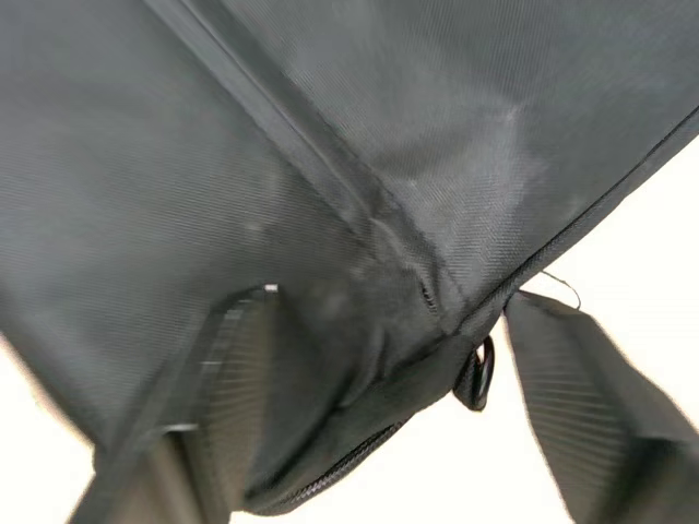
[request] Tell me the distance from the viewpoint to the point at (x=431, y=333).
[reply] 10cm
[request] how far away is the point at (x=406, y=304) from the camera in this shot
[reply] 10cm
[request] need distance the point at (x=406, y=304) to the point at (x=370, y=271)
[reply] 1cm
[request] The point at (x=239, y=275) — depth?
[reply] 10cm
[request] camera to the point at (x=568, y=380) distance pls
[reply] 7cm
[request] What's the spatial distance between the point at (x=276, y=283) and the point at (x=431, y=333)?
[reply] 4cm
[request] Depth estimate for the point at (x=276, y=283), please.
[reply] 10cm
